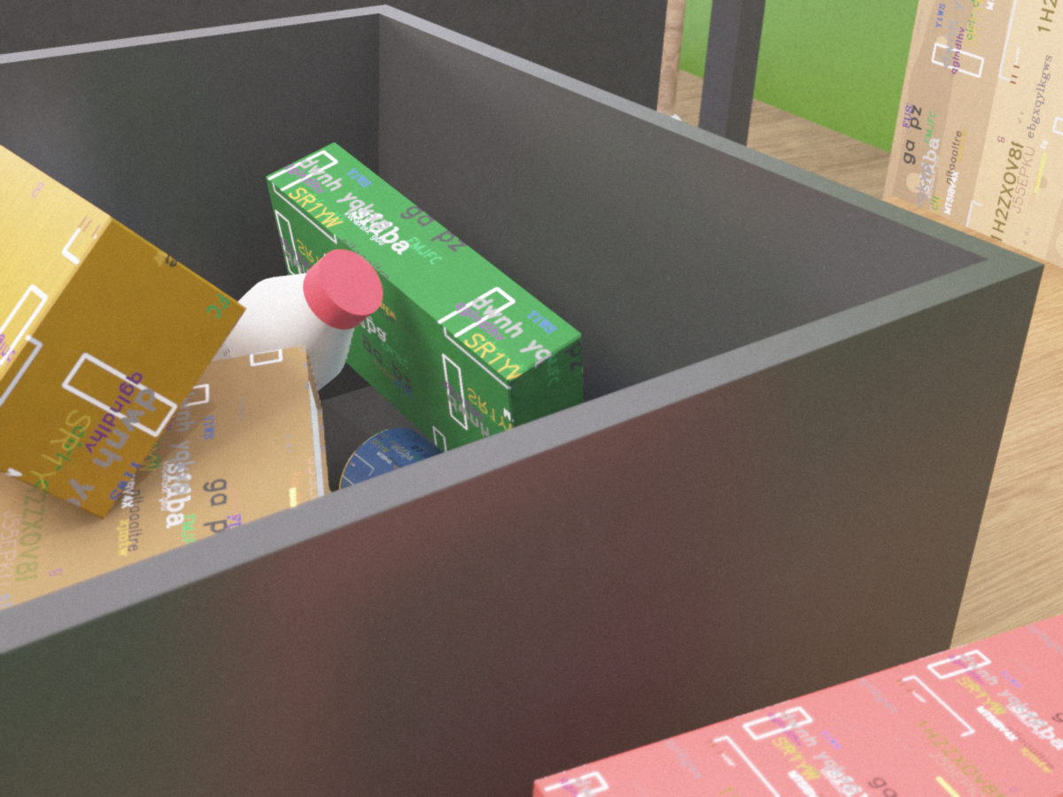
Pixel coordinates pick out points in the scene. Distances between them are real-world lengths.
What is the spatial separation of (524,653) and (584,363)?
30.3 centimetres

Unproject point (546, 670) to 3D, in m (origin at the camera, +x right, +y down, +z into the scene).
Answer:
(0.004, 0.076, 0.394)

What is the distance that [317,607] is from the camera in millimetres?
327

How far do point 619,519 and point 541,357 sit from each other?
0.604ft

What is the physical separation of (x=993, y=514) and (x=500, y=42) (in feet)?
2.325

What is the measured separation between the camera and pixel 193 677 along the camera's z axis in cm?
31.2

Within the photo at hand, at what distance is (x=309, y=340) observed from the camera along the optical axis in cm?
57.9

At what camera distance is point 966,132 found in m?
1.098

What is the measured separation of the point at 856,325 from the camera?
430mm

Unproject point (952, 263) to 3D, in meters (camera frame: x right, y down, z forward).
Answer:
(0.147, -0.047, 0.494)

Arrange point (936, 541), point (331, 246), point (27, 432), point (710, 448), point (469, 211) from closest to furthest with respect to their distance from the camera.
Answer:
point (710, 448), point (27, 432), point (936, 541), point (331, 246), point (469, 211)

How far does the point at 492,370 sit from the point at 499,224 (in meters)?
0.155

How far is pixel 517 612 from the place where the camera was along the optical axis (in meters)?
0.376

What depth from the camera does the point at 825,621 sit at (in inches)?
19.13

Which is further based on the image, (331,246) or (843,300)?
(331,246)

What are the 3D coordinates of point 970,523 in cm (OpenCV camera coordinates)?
(16.3, 4.7, 52.6)

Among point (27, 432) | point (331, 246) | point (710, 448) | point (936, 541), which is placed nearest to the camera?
point (710, 448)

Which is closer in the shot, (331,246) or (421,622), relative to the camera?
(421,622)

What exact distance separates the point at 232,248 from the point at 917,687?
18.38 inches

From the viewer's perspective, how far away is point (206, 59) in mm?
680

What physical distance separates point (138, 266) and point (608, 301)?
0.804 feet

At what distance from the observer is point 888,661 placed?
1.738ft
